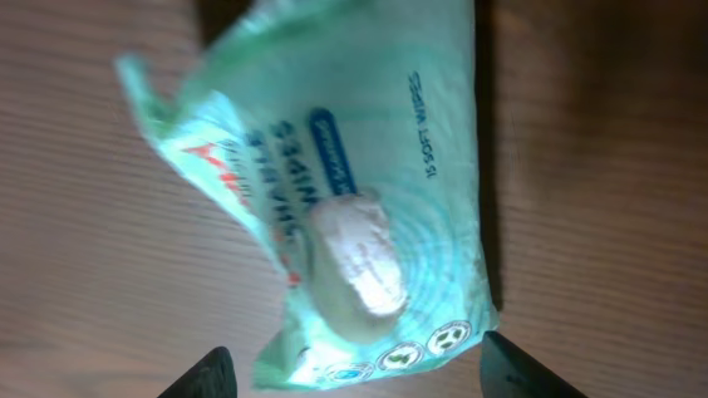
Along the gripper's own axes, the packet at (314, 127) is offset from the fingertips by 1 centimeter left, 6 centimeters up and 0 centimeters forward.
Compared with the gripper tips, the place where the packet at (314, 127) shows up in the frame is higher.
